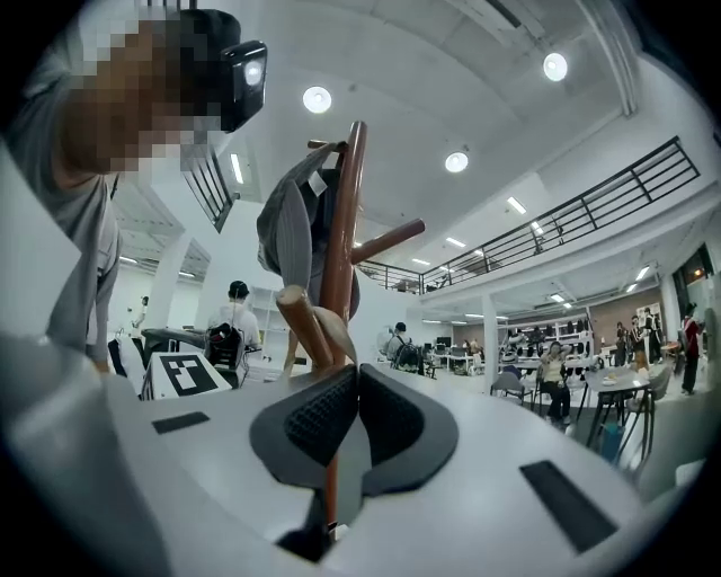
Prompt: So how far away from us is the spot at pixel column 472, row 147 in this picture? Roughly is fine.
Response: It's about 303 centimeters away.

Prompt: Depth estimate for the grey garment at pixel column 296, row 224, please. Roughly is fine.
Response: The grey garment at pixel column 296, row 224 sits about 13 centimeters away.

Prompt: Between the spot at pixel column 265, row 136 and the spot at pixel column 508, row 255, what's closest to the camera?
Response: The spot at pixel column 265, row 136 is closest.

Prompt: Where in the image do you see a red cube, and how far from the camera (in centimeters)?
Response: This photo doesn't show any red cube.

